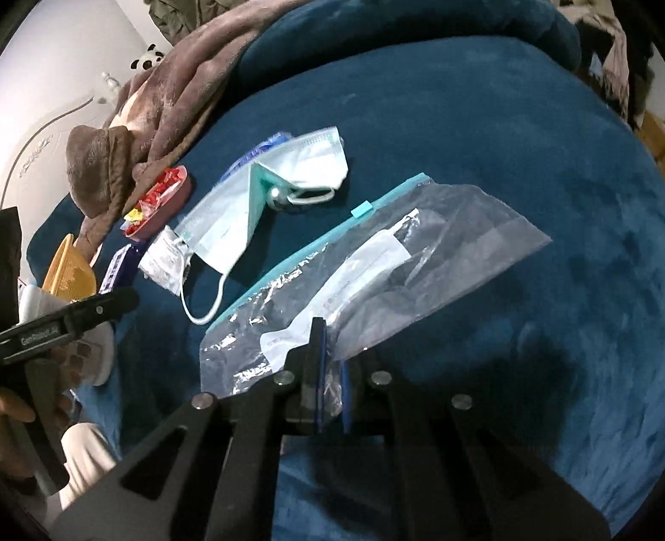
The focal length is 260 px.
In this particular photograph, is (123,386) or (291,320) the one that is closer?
(291,320)

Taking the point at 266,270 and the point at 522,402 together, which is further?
the point at 266,270

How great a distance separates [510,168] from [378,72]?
30.7 centimetres

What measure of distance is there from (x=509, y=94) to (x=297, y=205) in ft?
0.918

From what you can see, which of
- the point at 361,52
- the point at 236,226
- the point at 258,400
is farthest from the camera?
the point at 361,52

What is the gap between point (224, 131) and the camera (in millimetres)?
432

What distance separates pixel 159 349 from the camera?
197 mm

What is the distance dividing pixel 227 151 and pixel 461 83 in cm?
35.5

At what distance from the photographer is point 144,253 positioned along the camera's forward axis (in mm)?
310

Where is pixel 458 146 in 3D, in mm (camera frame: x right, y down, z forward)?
(107, -104, 184)

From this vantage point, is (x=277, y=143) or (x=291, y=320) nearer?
(x=291, y=320)

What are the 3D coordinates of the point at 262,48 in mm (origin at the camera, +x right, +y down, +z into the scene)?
(-157, -502, 415)

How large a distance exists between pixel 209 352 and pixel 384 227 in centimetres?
14.7

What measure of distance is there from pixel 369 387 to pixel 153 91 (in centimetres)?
76.2

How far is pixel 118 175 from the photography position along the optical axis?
432mm

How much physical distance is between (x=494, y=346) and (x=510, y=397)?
28 millimetres

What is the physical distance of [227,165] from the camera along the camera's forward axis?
1.068ft

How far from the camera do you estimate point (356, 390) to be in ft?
0.252

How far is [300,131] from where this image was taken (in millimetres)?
294

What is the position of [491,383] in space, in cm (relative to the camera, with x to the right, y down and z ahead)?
(7.5, 5.4, 9.8)

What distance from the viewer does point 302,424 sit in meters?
0.066

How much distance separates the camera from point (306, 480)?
10.7cm

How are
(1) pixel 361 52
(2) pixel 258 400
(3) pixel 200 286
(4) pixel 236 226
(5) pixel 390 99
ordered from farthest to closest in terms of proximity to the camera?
(1) pixel 361 52 → (5) pixel 390 99 → (3) pixel 200 286 → (4) pixel 236 226 → (2) pixel 258 400
